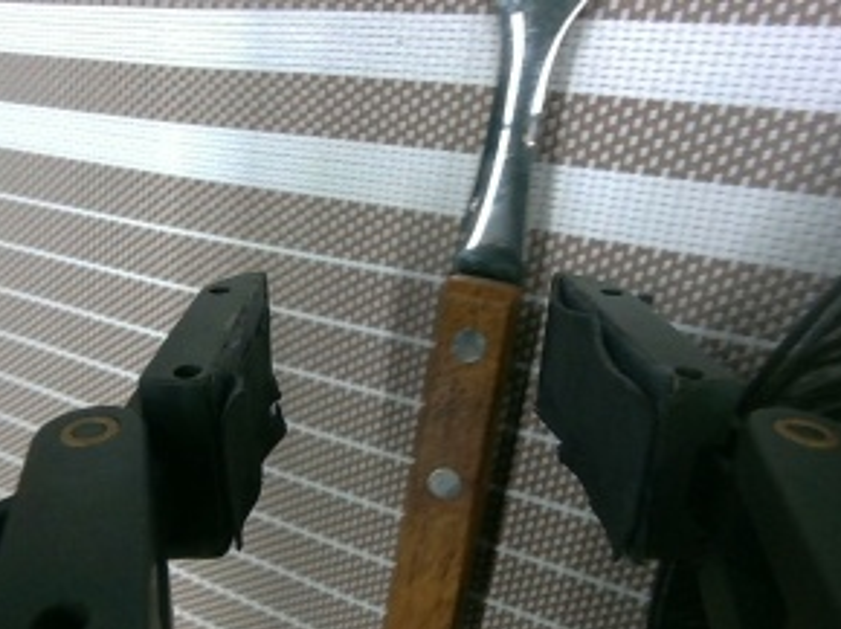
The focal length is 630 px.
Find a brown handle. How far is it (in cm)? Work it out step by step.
Pixel: (479, 308)
Edges: (411, 483), (485, 496)
Size in the image = √((485 - 411)² + (496 - 483)²) = 75 px
Actual size ≈ 1.4 cm
Depth = focal length × actual size / size in the image = 630 × 1.4 / 75 = 11.8 cm
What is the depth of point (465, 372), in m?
0.111
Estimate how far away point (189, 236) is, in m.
0.143
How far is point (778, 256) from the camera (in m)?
0.097
